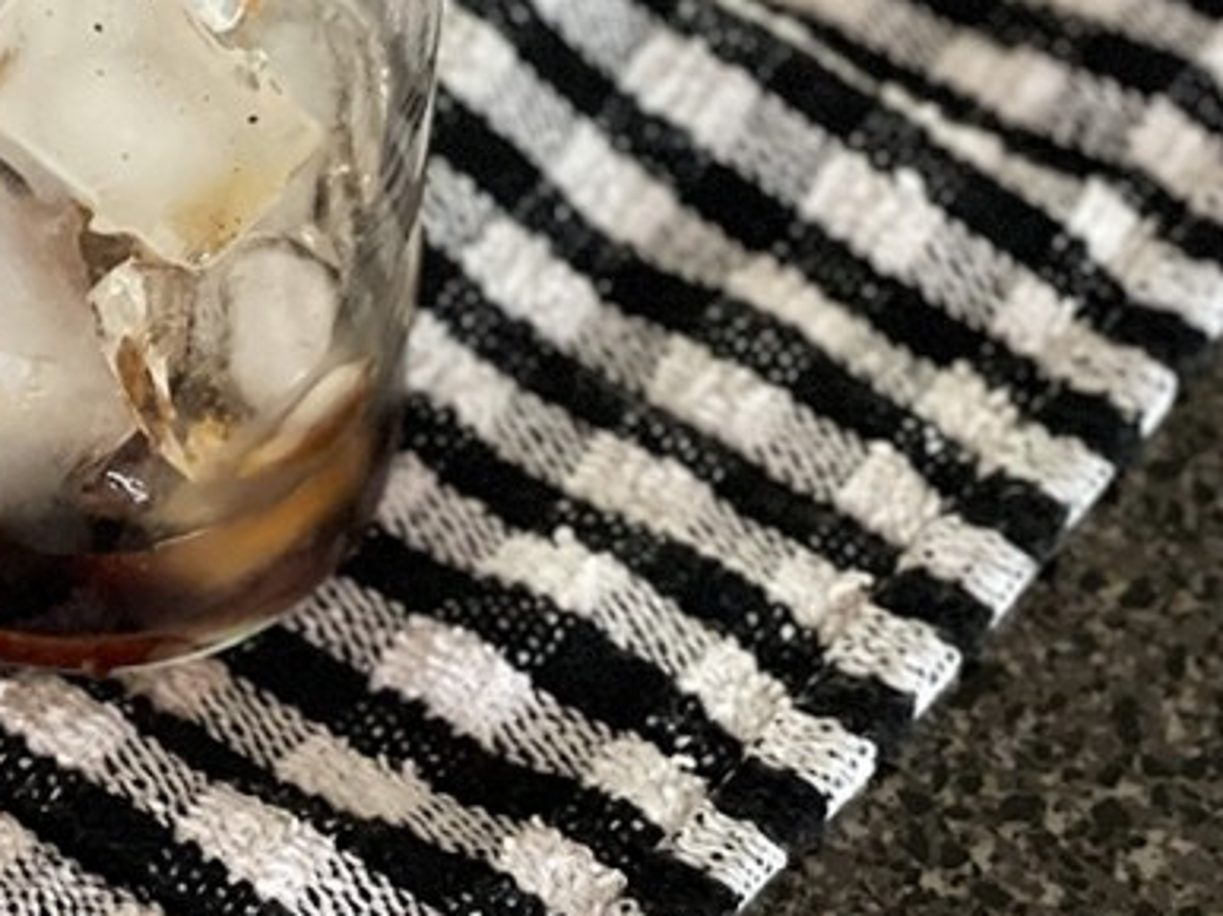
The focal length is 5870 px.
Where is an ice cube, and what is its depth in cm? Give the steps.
Position in the image: (137, 106)
Edges: (1, 11), (274, 198)
Size in the image = sqrt((274 - 1)^2 + (198 - 11)^2) = 331 px
Real size: about 3.4 cm
Distance from the camera = focal length * real size / size in the image = 5870 * 3.4 / 331 = 60.3 cm
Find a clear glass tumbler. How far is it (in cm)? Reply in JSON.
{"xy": [90, 49], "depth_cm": 60.1}
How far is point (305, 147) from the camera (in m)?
0.609
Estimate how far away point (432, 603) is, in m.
0.641
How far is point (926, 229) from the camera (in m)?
0.681
